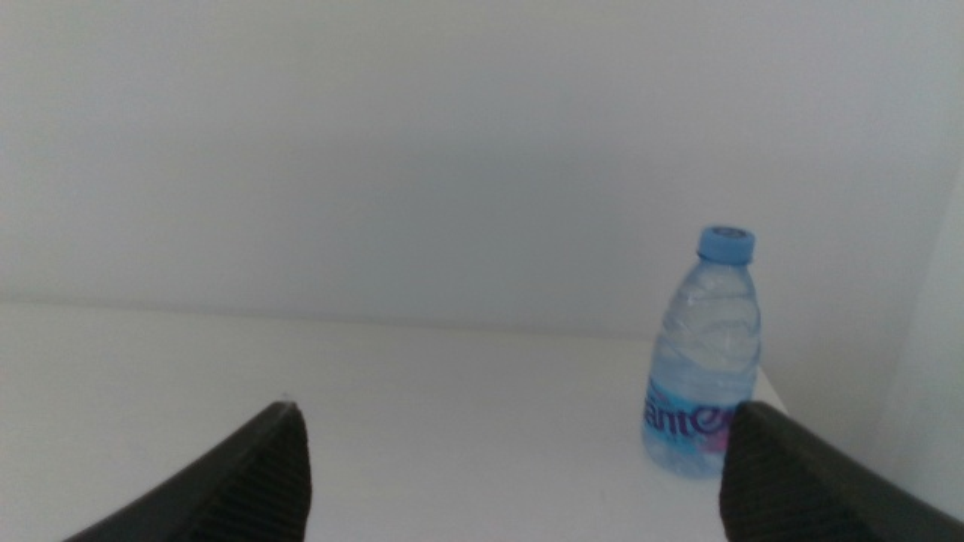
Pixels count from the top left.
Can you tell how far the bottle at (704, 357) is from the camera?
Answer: Looks like 41.8 cm.
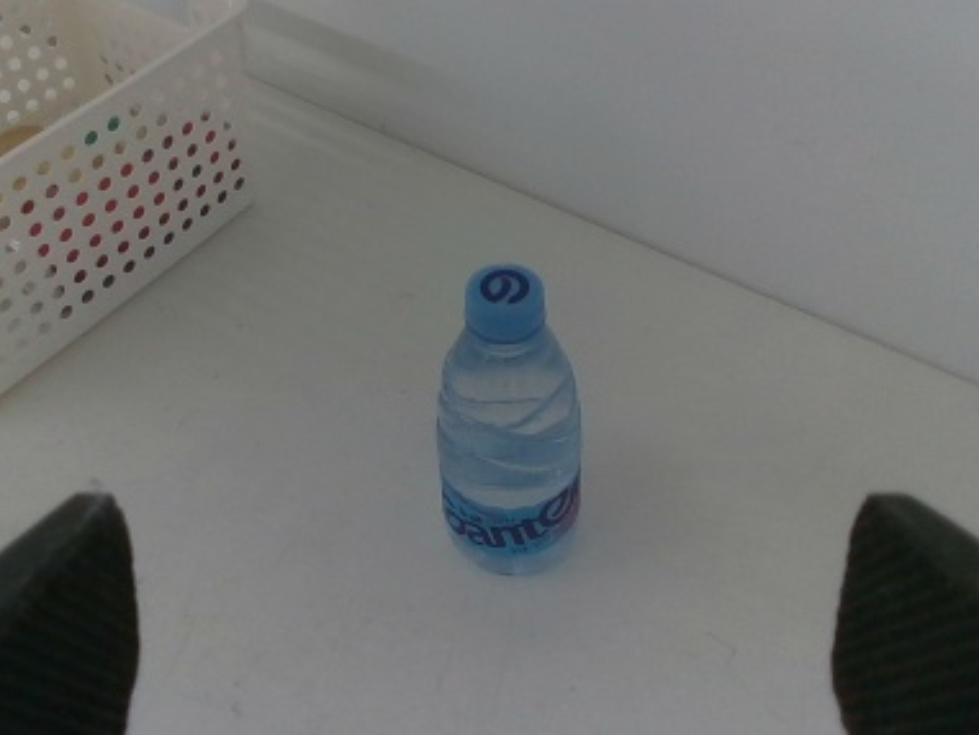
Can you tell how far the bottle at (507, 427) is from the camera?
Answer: Looks like 46.7 cm.
